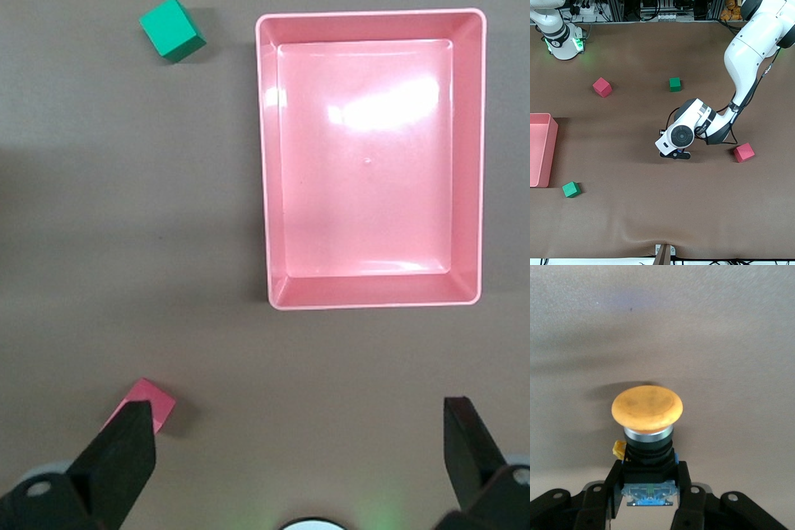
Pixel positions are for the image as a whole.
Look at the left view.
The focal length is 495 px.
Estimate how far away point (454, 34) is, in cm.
58.7
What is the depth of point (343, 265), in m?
0.66
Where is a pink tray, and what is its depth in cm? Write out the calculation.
Location: (373, 299)
Edge pixels: (370, 11), (378, 306)
Apparent size = √((378 − 370)² + (306 − 11)²) = 295 px
Physical size ≈ 32.5 cm
Distance = focal length × physical size ÷ apparent size = 495 × 32.5 ÷ 295 = 54.5 cm
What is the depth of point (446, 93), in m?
0.61
